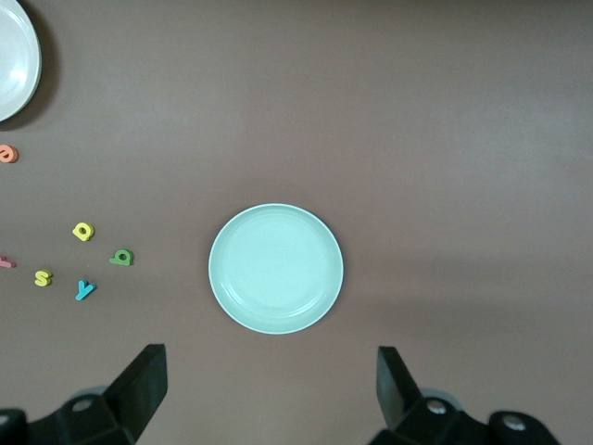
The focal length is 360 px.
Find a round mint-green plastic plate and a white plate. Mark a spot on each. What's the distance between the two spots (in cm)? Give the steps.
Round mint-green plastic plate: pixel (276, 264), depth ≈ 54.9 cm
White plate: pixel (19, 44), depth ≈ 50.2 cm
Gap across the image ≈ 47.8 cm
Depth gap = 54.9 - 50.2 = 4.7 cm
Straight-line distance = √(gap across the image² + depth gap²) = √(47.8² + 4.7²) = 48.0 cm
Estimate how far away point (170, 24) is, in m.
0.506
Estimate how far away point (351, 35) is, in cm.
50.4
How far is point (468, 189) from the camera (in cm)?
53.2
